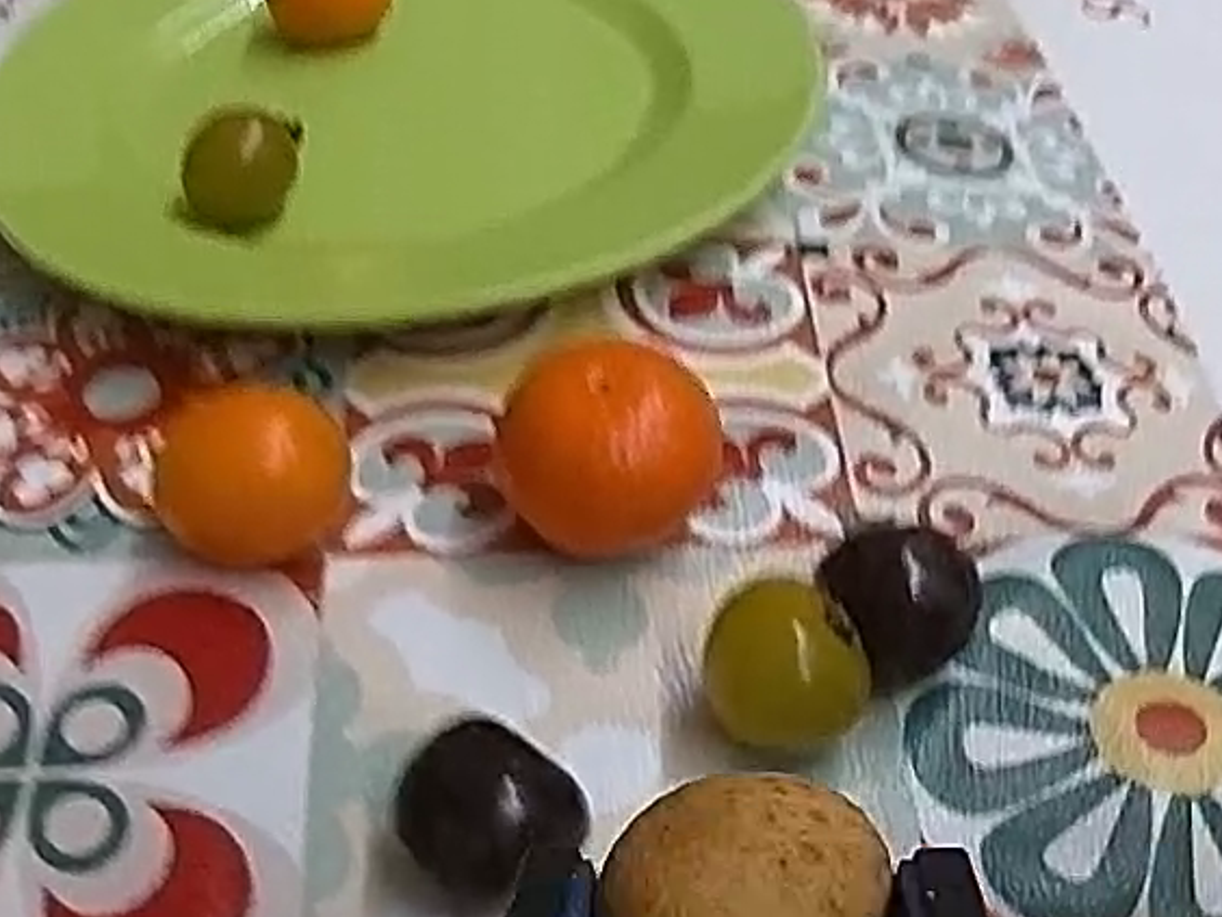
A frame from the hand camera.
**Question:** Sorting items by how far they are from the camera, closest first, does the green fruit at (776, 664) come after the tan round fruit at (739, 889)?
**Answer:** yes

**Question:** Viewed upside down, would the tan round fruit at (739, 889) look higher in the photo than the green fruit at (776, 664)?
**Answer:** yes

